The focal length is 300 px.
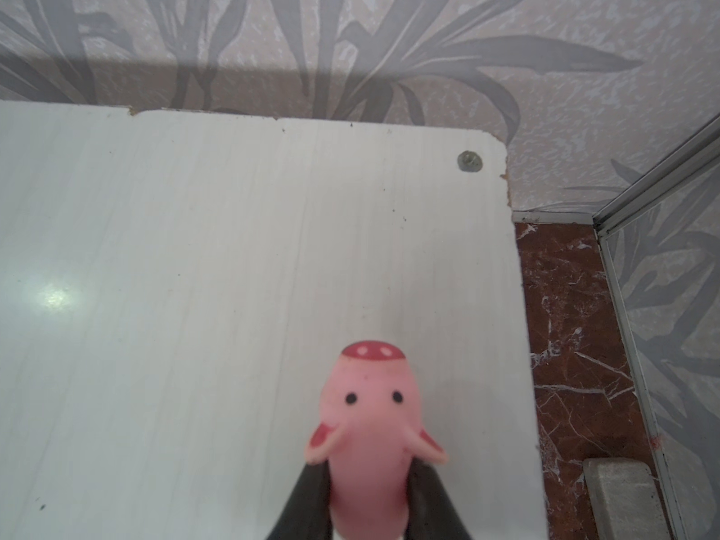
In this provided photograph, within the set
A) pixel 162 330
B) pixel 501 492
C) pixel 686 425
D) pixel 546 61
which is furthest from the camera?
pixel 686 425

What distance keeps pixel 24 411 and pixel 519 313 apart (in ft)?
0.63

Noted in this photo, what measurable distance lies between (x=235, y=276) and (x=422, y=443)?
96mm

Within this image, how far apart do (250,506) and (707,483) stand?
0.60 meters

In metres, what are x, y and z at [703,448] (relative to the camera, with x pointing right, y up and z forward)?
(0.458, -0.222, 0.398)

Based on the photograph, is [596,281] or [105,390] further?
[596,281]

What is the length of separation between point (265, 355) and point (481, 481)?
88 mm

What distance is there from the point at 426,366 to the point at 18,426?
0.494 feet

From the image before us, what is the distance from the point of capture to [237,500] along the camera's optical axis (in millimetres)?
103

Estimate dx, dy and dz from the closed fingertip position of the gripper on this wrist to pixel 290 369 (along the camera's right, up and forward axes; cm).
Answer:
(-2.7, 1.5, 2.3)

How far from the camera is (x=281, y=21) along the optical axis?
0.988ft

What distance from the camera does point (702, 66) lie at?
1.049 ft

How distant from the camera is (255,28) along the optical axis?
0.31 metres

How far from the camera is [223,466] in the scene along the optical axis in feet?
0.35

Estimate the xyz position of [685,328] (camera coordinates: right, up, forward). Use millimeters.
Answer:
(464, -78, 427)

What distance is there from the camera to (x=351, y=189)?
14.5 centimetres

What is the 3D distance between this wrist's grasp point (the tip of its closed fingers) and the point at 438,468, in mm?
32

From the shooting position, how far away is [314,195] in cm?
14.4

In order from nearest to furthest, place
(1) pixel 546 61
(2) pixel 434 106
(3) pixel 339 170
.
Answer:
(3) pixel 339 170 → (1) pixel 546 61 → (2) pixel 434 106

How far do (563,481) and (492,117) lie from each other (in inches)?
18.00

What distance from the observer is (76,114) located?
0.16 metres

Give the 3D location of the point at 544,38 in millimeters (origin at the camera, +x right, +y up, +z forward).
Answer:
(185, 216, 304)

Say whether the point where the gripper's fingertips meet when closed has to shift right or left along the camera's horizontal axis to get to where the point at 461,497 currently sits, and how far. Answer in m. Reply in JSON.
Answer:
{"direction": "right", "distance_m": 0.034}

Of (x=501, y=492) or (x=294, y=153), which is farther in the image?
(x=294, y=153)

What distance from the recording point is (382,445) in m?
0.07

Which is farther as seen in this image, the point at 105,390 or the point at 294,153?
the point at 294,153

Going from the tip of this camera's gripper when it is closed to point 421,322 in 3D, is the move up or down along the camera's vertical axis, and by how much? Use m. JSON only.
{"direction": "up", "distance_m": 0.031}
